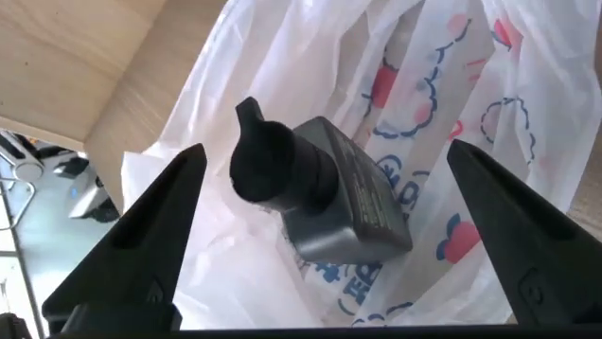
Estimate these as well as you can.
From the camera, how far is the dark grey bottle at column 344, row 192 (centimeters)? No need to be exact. 13cm
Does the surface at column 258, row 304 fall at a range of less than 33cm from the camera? yes
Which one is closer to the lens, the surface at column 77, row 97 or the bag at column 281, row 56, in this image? the bag at column 281, row 56
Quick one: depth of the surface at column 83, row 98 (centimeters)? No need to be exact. 48cm
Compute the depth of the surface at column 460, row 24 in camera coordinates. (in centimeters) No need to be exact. 22cm
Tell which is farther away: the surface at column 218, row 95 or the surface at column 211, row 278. the surface at column 218, row 95
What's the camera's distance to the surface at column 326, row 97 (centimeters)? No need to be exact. 26cm
